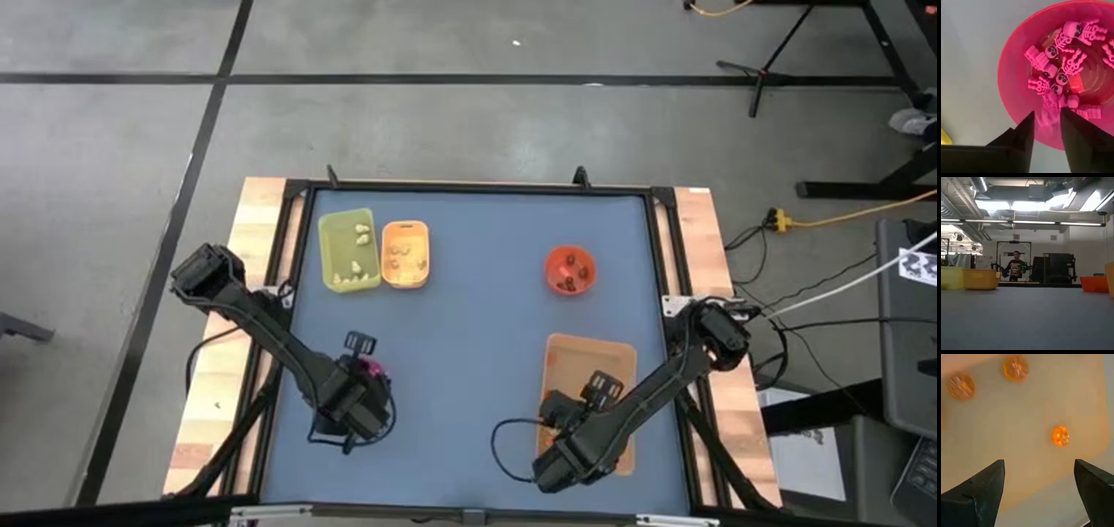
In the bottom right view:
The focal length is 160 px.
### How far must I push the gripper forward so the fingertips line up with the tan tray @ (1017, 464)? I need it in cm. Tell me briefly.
Around 6.9cm to go.

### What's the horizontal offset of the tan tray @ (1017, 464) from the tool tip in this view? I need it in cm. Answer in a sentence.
That's 2.2cm to the left.

